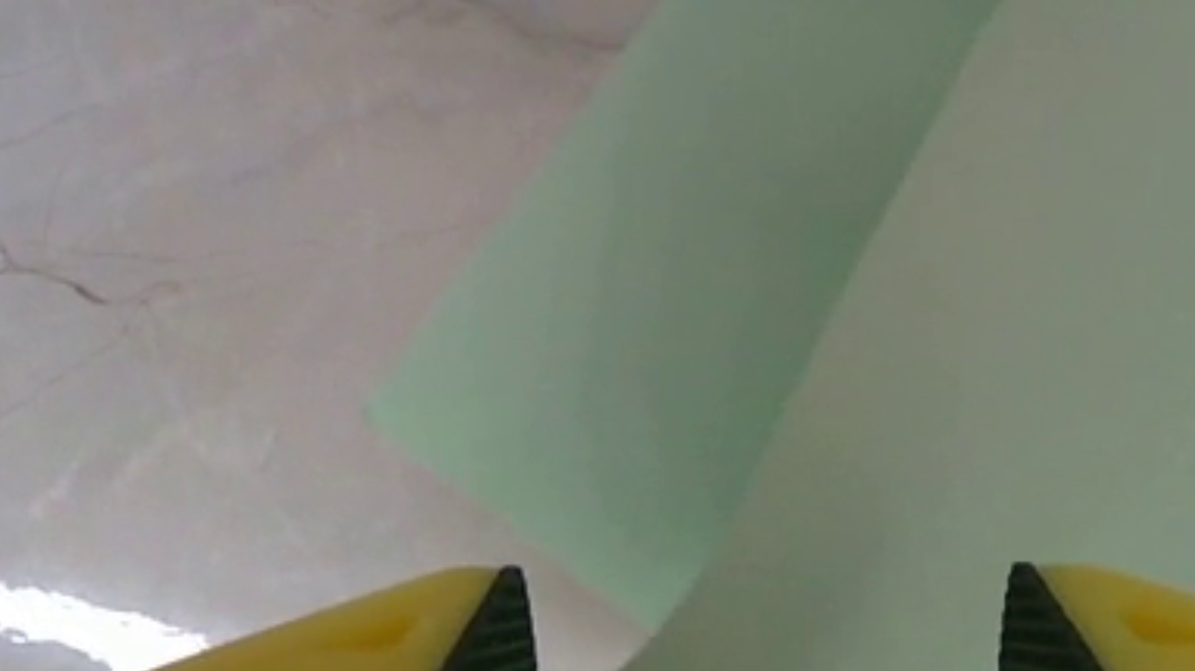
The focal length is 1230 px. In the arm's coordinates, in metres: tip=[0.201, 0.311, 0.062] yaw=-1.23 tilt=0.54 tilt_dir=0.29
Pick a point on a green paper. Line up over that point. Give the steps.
Green paper: at (597, 379)
Where the gripper would land: (750, 500)
Gap right in the picture ≈ -0.018 m
Gap up in the picture ≈ 0.015 m
Picture right, in the arm's axes = (cos(yaw), sin(yaw)) = (cos(-1.23), sin(-1.23)) = (0.334, -0.942)
Picture up, in the arm's axes = (-sin(yaw), cos(yaw)) = (0.942, 0.334)
Move = gap right * picture right + gap up * picture up = -0.018 * (0.334, -0.942) + 0.015 * (0.942, 0.334) = (0.008, 0.022) m
New position = tip + move = (0.201, 0.311) + (0.008, 0.022) = (0.209, 0.333) m
Length of the move = sqrt(0.008^2 + 0.022^2) = 0.023 m
Already lined up (within 0.02 m)? 0.023 >= 0.02, so no
